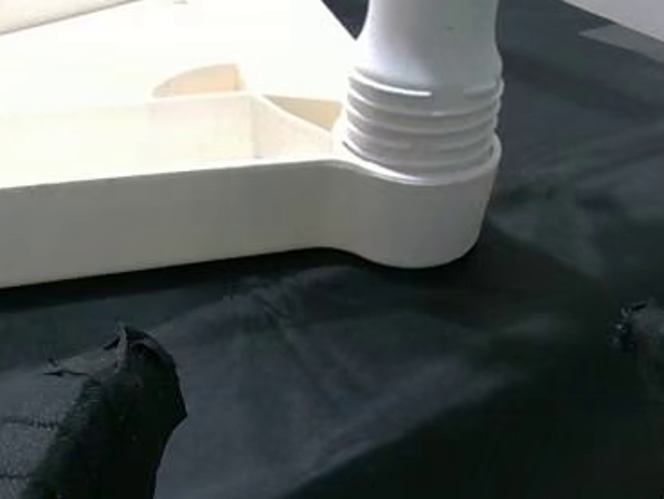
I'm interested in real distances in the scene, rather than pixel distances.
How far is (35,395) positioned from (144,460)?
1.9 centimetres

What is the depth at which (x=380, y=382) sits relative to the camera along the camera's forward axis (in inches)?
8.53

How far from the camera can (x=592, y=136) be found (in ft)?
1.21

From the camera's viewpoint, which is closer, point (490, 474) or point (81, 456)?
point (81, 456)

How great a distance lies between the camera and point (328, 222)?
0.840ft

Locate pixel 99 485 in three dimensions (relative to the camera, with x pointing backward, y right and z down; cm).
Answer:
(-7.8, -2.5, 2.6)

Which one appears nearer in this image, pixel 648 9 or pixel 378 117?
pixel 378 117

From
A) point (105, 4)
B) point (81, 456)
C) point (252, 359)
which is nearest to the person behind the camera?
point (81, 456)

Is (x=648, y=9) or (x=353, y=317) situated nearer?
(x=353, y=317)

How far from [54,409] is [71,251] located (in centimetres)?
16.5

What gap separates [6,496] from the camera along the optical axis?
64mm

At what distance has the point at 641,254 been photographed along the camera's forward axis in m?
0.28

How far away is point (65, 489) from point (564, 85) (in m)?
0.41

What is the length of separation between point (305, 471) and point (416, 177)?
0.345 ft

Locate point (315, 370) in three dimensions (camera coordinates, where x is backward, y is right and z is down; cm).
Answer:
(-22.0, -0.5, 3.7)

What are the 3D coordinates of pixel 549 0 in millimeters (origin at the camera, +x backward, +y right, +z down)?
(-577, 173, -197)

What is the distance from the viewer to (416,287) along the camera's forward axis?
25.3 cm

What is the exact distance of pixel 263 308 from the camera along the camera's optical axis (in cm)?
23.9

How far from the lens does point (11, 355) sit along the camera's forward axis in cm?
21.3

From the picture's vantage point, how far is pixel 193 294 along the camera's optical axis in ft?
0.79

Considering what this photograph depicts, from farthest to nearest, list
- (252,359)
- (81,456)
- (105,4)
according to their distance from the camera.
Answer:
1. (105,4)
2. (252,359)
3. (81,456)

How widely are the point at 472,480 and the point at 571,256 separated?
100mm

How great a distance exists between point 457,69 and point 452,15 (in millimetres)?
17
